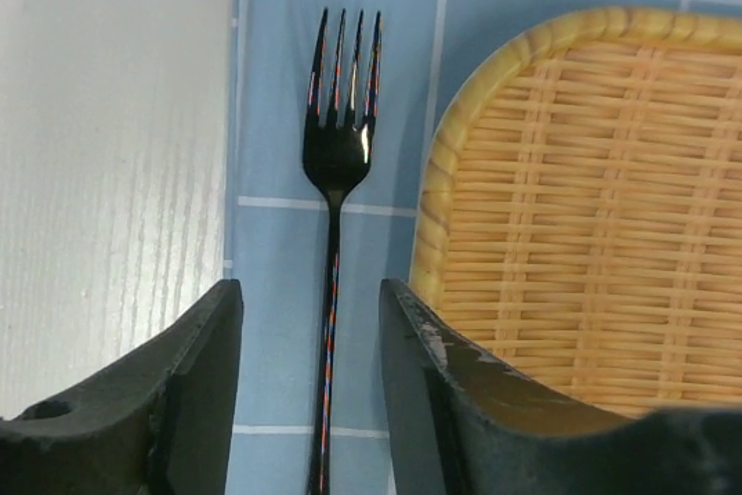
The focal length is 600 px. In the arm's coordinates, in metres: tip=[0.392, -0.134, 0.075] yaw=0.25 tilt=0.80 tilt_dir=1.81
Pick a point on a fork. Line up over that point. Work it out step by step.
Fork: at (339, 143)
Going straight down, the gripper lands at: (309, 257)
Offset right in the image ≈ 0.010 m
Offset up in the image ≈ 0.040 m
Image right, in the arm's axes = (cos(yaw), sin(yaw)) = (cos(0.25), sin(0.25)) = (0.969, 0.247)
Image up, in the arm's axes = (-sin(yaw), cos(yaw)) = (-0.247, 0.969)
Move = offset right * image right + offset up * image up = 0.010 * (0.969, 0.247) + 0.040 * (-0.247, 0.969) = (0.000, 0.041) m
New position = tip + move = (0.392, -0.134) + (0.000, 0.041) = (0.392, -0.093) m
Distance to move = sqrt(0.000^2 + 0.041^2) = 0.041 m
Already lined up (within 0.02 m)? 0.041 >= 0.02, so no
